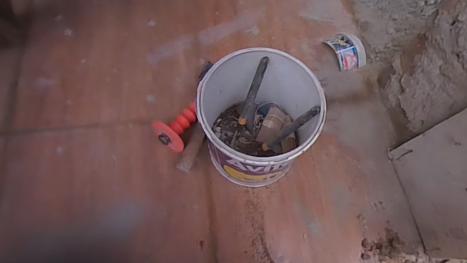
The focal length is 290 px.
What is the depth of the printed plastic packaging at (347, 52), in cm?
66.1
